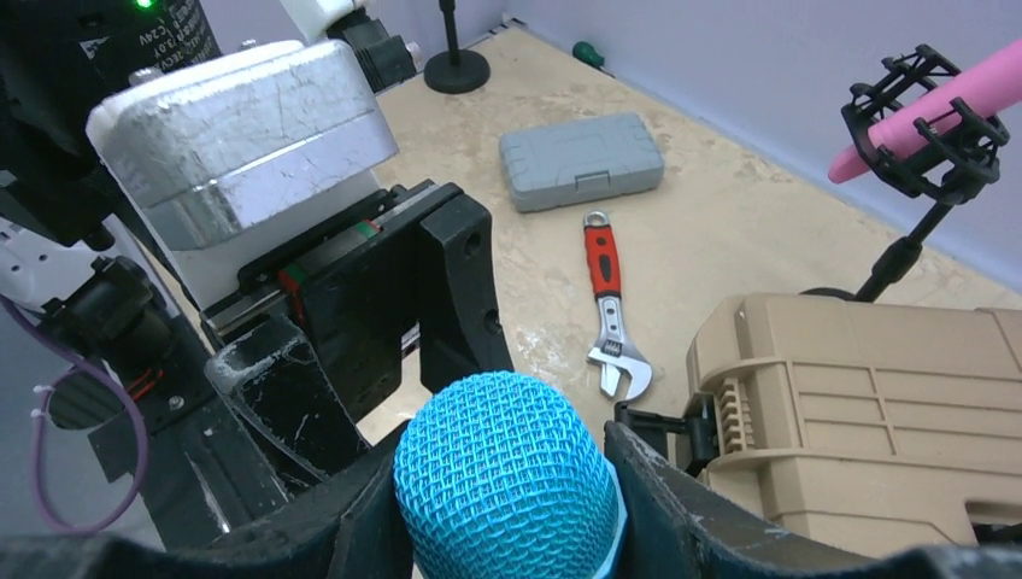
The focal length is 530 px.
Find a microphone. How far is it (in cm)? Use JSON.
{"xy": [505, 477], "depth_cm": 9.7}
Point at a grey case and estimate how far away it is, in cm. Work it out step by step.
Location: (587, 159)
Edges: (507, 174), (656, 147)
Size in pixels = sqrt((656 - 507)^2 + (174 - 147)^2) = 151 px
True size: about 17.5 cm
Depth = focal length * true size / size in pixels = 530 * 17.5 / 151 = 61.4 cm
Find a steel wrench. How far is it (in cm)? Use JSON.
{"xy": [618, 358], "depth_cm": 50.8}
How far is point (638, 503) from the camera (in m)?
0.097
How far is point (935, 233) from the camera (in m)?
0.566
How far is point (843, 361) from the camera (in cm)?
28.0
